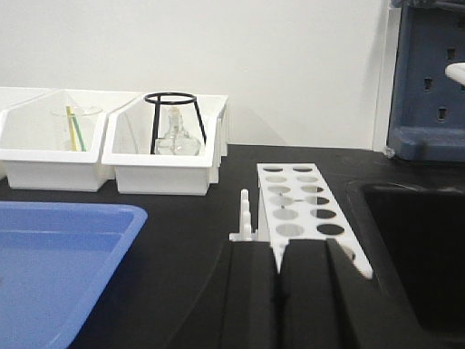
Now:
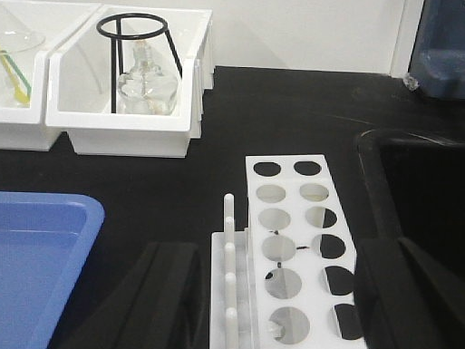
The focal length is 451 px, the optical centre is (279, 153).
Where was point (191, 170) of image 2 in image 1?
[211, 201]
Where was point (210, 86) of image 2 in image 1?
[225, 153]
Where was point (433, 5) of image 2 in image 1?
[400, 92]
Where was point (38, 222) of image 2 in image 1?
[93, 225]
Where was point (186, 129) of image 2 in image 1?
[209, 165]
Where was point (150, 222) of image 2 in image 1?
[179, 230]
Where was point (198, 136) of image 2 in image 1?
[216, 181]
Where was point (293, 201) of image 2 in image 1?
[292, 182]
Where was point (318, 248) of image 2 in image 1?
[310, 202]
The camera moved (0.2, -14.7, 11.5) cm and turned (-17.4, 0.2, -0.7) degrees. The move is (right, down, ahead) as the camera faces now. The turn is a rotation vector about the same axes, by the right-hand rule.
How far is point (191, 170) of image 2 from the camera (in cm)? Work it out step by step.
In image 1: (211, 201)
Lens distortion: small
Without the rotation = (211, 201) rotated by (17.4, -0.2, 0.7) degrees = (209, 62)
Shift in y = 62 - 170 = -108 px
Pixels from centre = 62 - 153 = -91 px
Depth = (focal length * move down - pixels from centre * move ahead) / shift = (451 * (-14.7) - (-91) * 11.5) / (-108) = (-6629.7 - (-1046.5)) / (-108) = -5583.2 / (-108) = 51.7 cm
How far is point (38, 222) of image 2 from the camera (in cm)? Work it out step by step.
In image 1: (93, 225)
Lens distortion: small
Without the rotation = (93, 225) rotated by (17.4, -0.2, 0.7) degrees = (91, 85)
Shift in y = 85 - 222 = -137 px
Pixels from centre = 85 - 153 = -68 px
Depth = (focal length * move down - pixels from centre * move ahead) / shift = (451 * (-14.7) - (-68) * 11.5) / (-137) = (-6629.7 - (-782)) / (-137) = -5847.7 / (-137) = 42.7 cm
